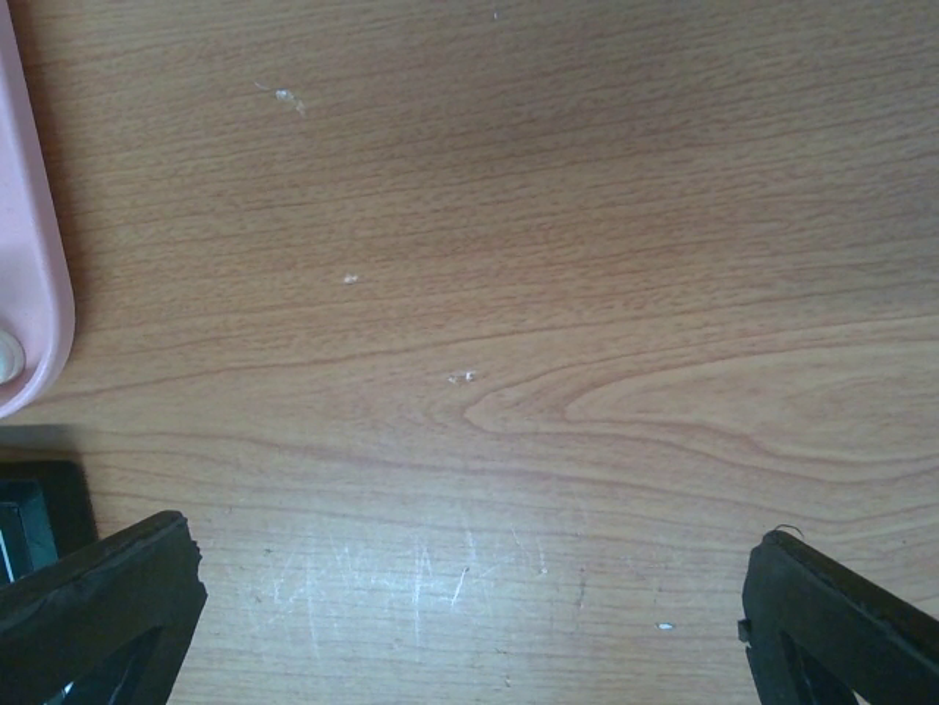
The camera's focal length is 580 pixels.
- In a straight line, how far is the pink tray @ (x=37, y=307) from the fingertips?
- 0.145m
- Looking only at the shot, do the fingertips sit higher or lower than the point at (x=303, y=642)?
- higher
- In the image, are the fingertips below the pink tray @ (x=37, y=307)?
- yes
